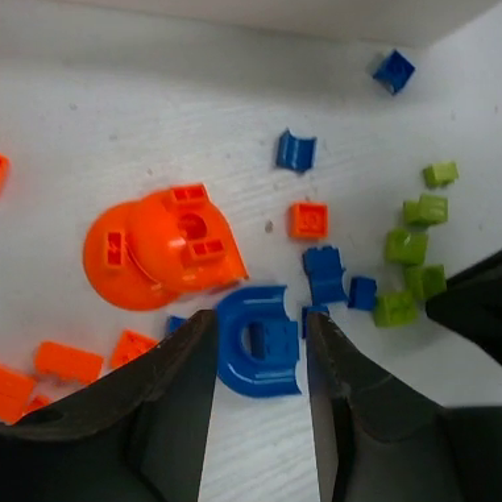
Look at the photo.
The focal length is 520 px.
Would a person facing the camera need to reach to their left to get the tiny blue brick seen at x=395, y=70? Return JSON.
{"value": "yes"}
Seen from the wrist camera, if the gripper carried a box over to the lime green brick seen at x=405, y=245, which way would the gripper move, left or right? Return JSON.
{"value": "right"}
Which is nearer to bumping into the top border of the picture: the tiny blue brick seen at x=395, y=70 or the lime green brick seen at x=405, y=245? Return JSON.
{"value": "the tiny blue brick"}
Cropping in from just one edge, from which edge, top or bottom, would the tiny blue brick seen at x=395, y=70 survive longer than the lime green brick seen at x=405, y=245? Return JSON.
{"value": "bottom"}
